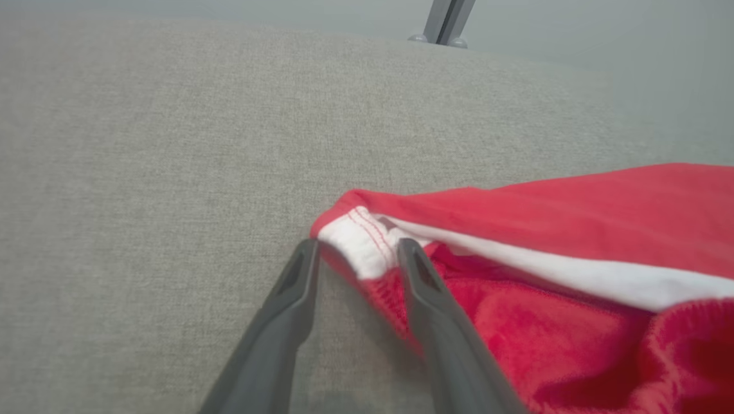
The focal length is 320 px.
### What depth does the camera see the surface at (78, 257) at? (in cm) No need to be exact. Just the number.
12

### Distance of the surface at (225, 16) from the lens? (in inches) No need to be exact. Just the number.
20

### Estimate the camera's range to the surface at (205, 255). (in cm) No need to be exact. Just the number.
13

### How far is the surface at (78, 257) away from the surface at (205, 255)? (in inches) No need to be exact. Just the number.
2

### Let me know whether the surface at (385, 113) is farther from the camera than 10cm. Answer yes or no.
Yes.

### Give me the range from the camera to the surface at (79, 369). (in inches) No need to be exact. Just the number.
4

